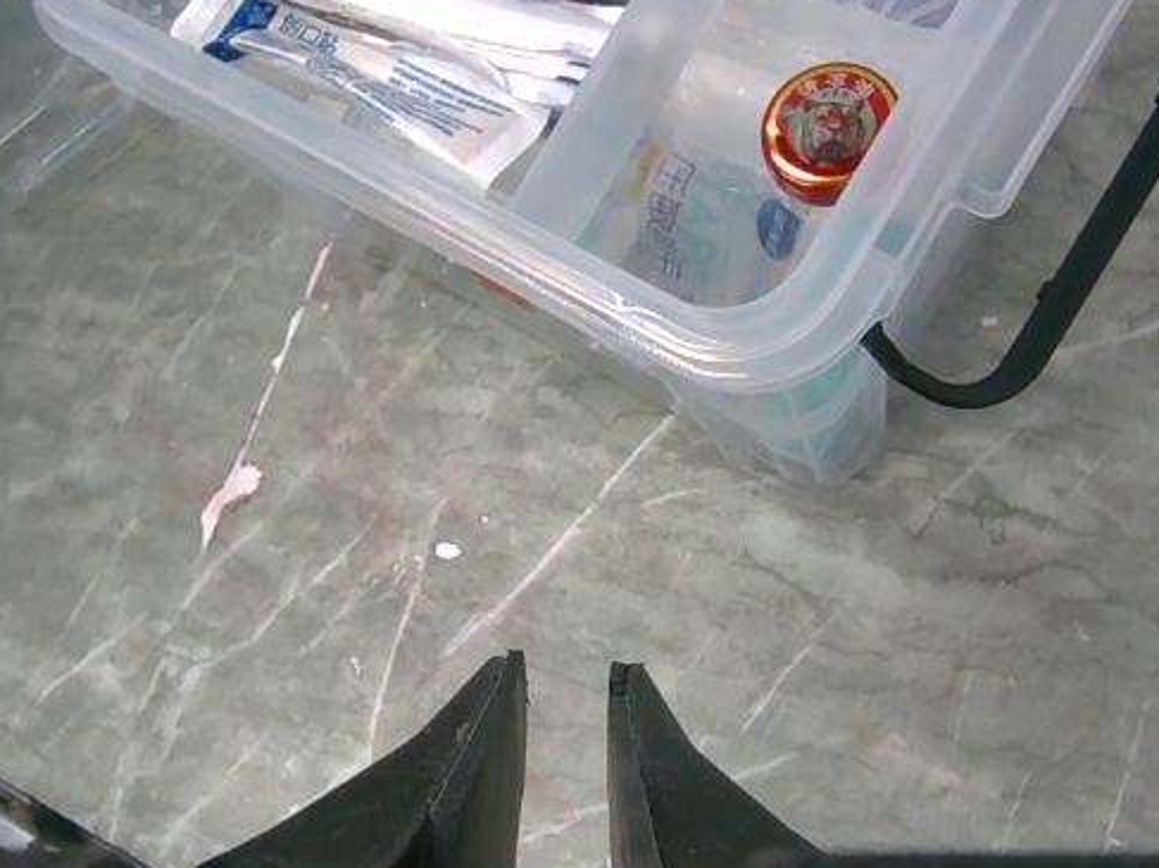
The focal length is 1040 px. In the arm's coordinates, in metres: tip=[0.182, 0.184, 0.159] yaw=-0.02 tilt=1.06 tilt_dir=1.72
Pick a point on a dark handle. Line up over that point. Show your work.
Dark handle: pixel (1062, 293)
Spot straight below the gripper: (745, 699)
Gap right in the image ≈ 0.080 m
Gap up in the image ≈ 0.080 m
Image right, in the arm's axes = (cos(yaw), sin(yaw)) = (cos(-0.02), sin(-0.02)) = (1.000, -0.020)
Image up, in the arm's axes = (-sin(yaw), cos(yaw)) = (0.020, 1.000)
Move = gap right × image right + gap up × image up = 0.080 × (1.000, -0.020) + 0.080 × (0.020, 1.000) = (0.082, 0.078) m
New position = tip + move = (0.182, 0.184) + (0.082, 0.078) = (0.264, 0.262) m
Distance to move = √(0.082² + 0.078²) = 0.113 m
Already lined up (within 0.02 m)? 0.113 ≥ 0.02, so no
